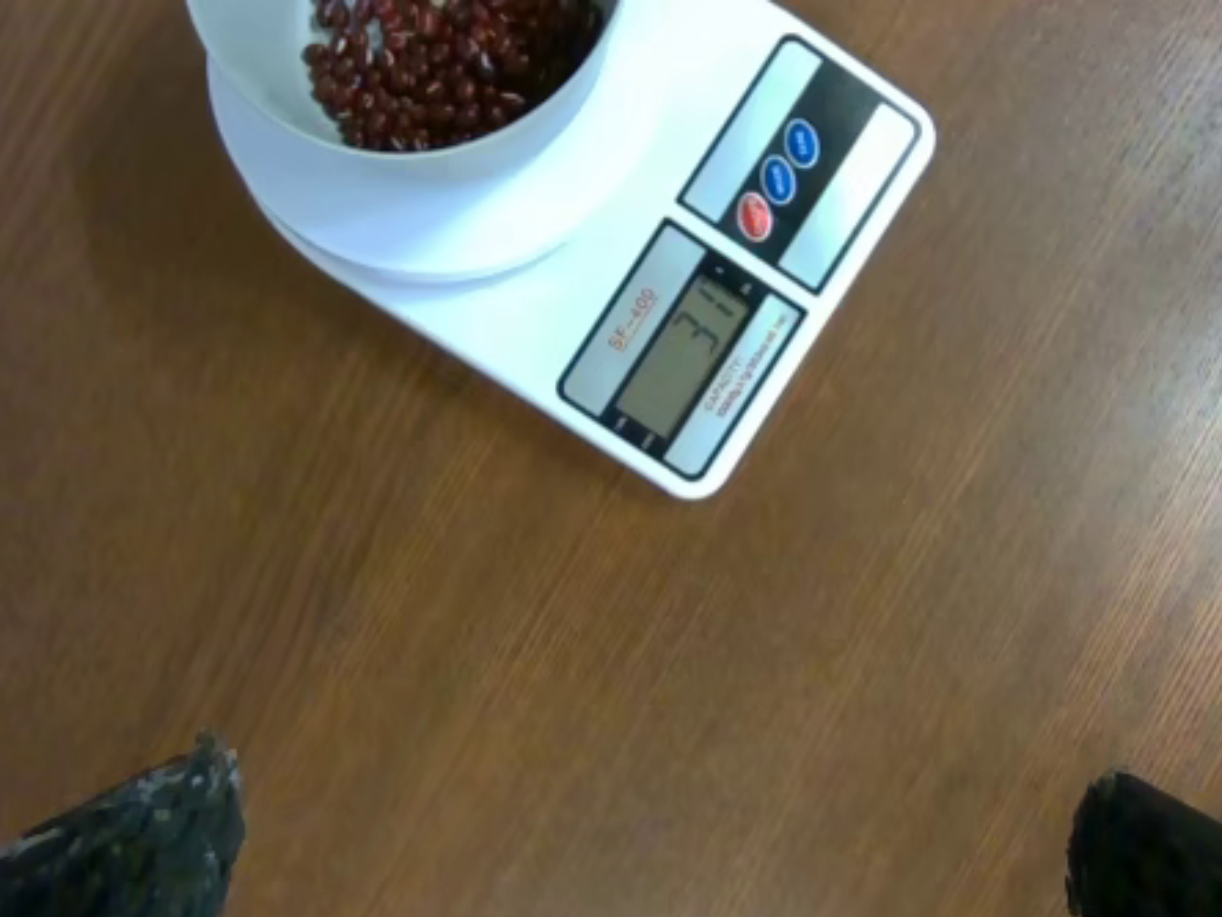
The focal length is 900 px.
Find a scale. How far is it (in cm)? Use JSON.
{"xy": [628, 273], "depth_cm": 28.9}
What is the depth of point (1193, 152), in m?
0.31
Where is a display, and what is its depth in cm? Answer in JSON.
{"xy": [689, 348], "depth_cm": 29.1}
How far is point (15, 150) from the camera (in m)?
0.32
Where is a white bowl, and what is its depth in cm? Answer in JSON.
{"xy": [273, 39], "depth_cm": 26.3}
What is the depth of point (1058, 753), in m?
0.30
